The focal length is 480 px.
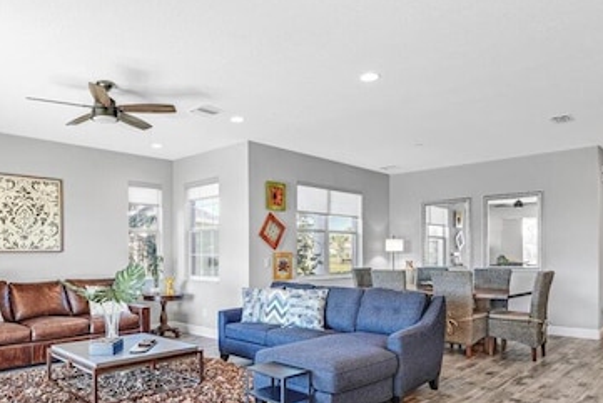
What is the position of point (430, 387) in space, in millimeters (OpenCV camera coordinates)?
(1141, 1684, 4282)

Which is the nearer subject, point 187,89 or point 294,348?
point 294,348

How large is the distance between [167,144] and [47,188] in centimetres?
169

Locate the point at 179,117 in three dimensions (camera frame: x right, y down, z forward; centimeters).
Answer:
(-136, -90, 525)

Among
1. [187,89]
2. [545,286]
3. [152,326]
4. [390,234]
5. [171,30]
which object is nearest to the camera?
[171,30]

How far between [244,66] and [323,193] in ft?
13.3

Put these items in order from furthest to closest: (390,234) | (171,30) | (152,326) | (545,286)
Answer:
(390,234), (152,326), (545,286), (171,30)

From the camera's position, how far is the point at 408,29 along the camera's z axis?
11.1ft

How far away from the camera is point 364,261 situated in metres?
8.49

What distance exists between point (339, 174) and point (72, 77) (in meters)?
4.88

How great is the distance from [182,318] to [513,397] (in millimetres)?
4738

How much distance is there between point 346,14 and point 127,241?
4.95 metres

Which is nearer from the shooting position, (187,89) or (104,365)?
(104,365)

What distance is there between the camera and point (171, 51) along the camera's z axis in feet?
11.7

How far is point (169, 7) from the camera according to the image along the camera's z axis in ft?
9.69

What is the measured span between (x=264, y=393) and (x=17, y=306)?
3634 mm

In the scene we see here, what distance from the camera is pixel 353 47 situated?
12.0ft

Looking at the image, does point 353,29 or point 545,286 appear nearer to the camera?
point 353,29

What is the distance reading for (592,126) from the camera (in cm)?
607

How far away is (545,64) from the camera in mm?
4113

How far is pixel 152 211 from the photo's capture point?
7.31 m

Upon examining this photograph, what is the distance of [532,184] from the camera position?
7.72 metres

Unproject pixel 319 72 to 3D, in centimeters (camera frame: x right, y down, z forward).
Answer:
(13, -104, 412)
